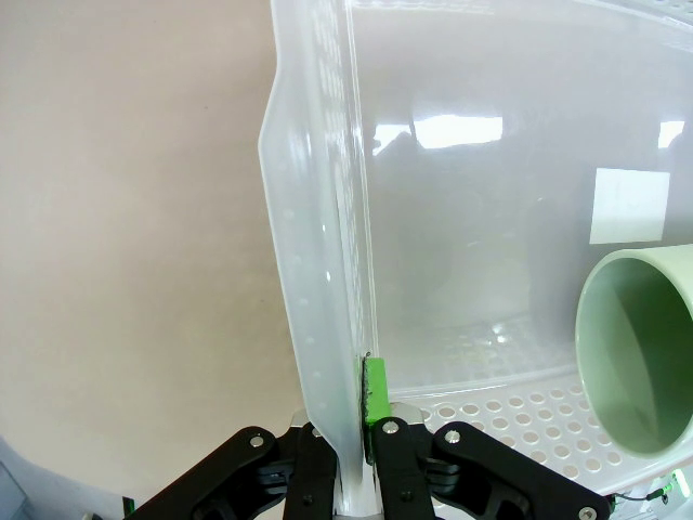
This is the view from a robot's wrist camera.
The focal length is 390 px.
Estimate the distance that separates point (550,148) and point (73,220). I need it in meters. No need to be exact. Around 0.25 meters.
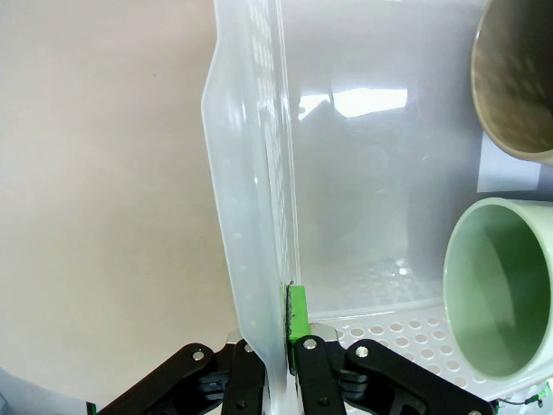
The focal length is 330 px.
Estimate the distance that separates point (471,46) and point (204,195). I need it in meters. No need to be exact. Around 0.18 meters.
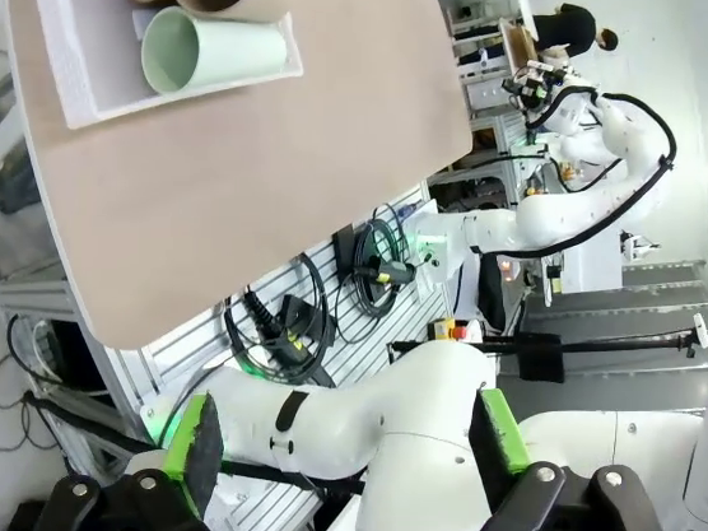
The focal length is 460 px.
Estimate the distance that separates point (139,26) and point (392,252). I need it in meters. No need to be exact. Around 0.82 meters.
